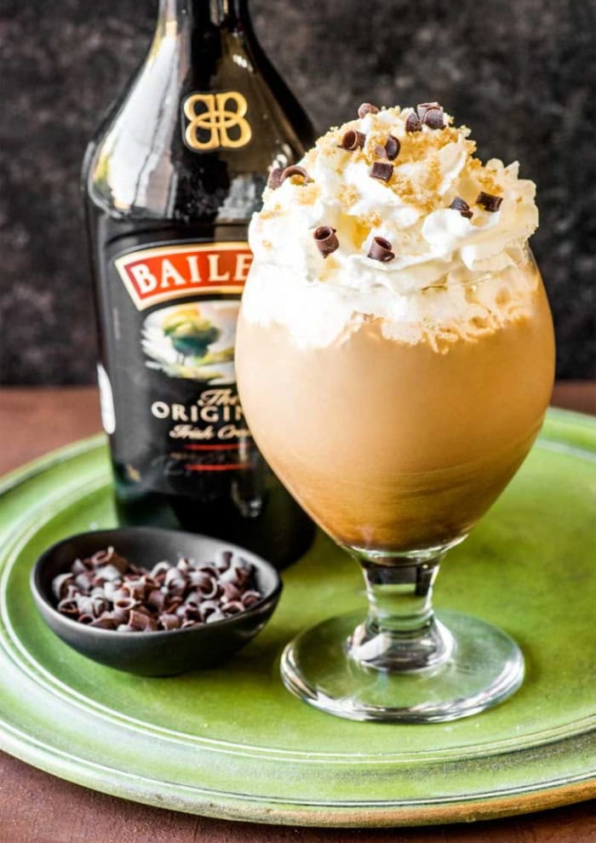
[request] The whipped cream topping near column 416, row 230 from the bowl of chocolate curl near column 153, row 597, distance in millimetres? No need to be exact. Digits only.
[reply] 166
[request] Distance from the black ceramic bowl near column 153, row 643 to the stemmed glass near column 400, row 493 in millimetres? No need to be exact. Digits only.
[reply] 95
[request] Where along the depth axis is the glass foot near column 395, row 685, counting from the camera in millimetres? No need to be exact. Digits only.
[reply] 626
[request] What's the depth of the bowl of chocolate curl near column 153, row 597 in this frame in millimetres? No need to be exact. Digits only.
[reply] 645
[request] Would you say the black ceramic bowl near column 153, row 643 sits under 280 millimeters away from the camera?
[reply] No.
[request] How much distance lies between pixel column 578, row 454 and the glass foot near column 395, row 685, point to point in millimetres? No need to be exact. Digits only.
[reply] 210
